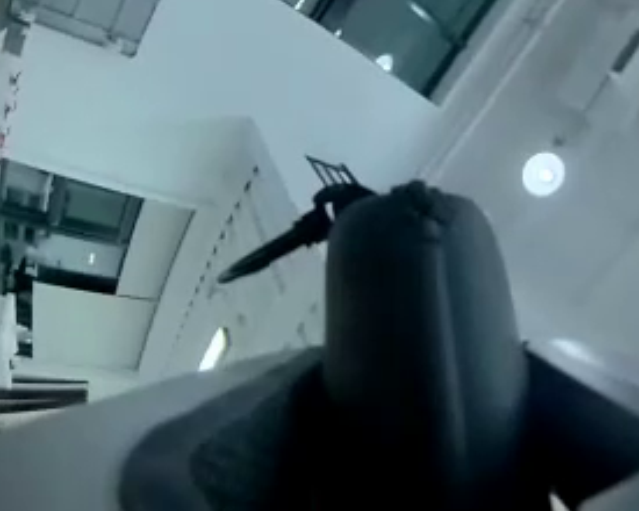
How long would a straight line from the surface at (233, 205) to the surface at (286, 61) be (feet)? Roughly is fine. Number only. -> 5
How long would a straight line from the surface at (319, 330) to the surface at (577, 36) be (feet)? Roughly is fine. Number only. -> 15
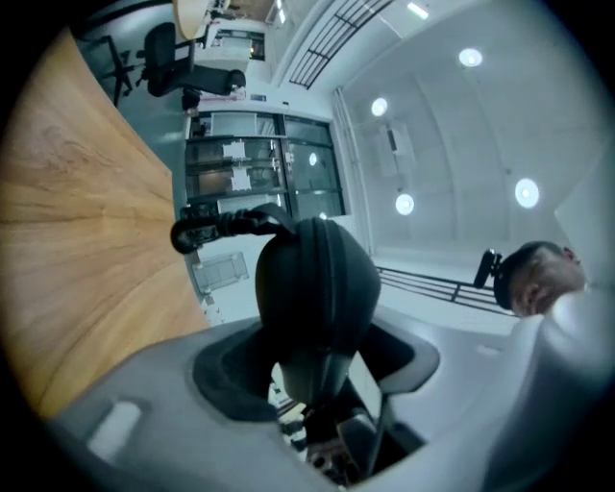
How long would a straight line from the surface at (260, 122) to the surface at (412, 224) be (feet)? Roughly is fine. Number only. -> 16
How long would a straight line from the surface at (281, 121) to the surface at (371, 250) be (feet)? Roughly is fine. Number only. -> 15
